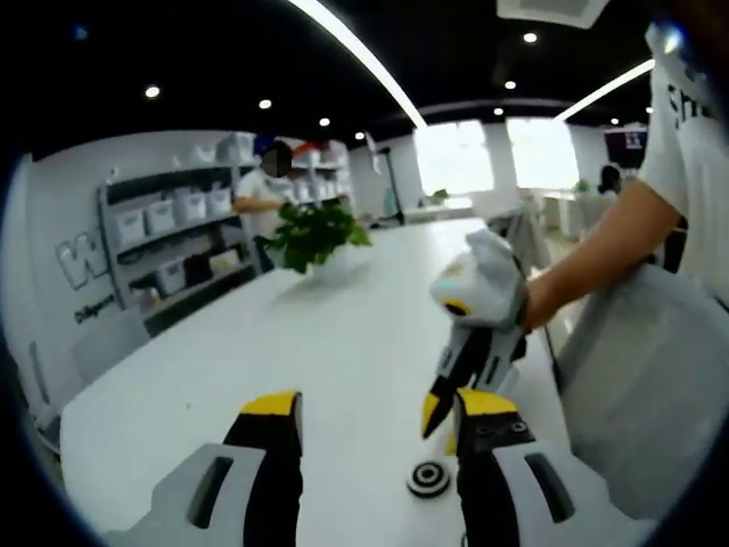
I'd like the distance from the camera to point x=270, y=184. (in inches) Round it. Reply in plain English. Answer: Looking through the camera, point x=270, y=184 is about 58 in away.
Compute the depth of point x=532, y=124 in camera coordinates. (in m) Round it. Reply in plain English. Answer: Point x=532, y=124 is at a depth of 3.49 m.
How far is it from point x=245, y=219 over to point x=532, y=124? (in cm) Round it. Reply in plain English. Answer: The straight-line distance between point x=245, y=219 and point x=532, y=124 is 555 cm.
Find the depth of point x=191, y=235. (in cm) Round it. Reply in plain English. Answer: The camera sees point x=191, y=235 at a depth of 207 cm.
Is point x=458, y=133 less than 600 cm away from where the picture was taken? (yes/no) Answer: yes
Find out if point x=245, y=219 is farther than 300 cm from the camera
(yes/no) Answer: no
